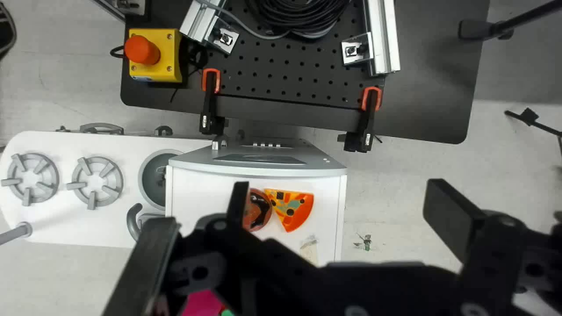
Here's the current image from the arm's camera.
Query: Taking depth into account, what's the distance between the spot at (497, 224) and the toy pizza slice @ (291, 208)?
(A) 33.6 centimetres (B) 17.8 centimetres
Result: A
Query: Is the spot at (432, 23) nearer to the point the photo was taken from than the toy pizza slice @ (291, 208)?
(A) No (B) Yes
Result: A
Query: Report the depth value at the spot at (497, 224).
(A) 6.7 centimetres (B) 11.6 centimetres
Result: B
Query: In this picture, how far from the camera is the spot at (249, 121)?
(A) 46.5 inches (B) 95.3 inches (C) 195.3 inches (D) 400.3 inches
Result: A
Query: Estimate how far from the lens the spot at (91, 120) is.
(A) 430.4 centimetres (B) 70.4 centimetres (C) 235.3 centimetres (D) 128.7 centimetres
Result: D
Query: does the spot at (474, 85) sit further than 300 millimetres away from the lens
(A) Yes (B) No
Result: A
